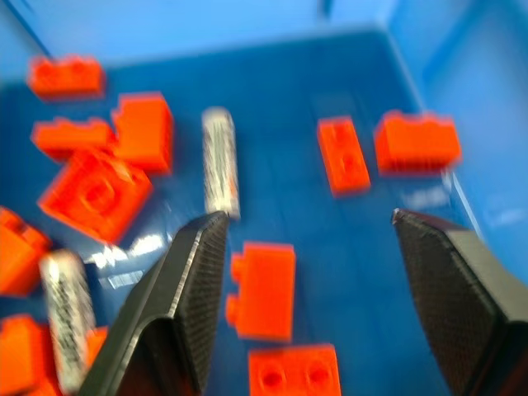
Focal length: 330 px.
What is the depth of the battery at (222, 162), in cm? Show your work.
Physical span ≈ 1.5 cm
Edges: (203, 164), (236, 162)
Apparent span = √((236 − 203)² + (164 − 162)²) = 33 px
Depth = focal length × physical span / apparent span = 330 × 1.5 / 33 = 15.0 cm
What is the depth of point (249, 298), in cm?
12.4
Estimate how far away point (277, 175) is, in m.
0.159
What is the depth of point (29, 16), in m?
0.155
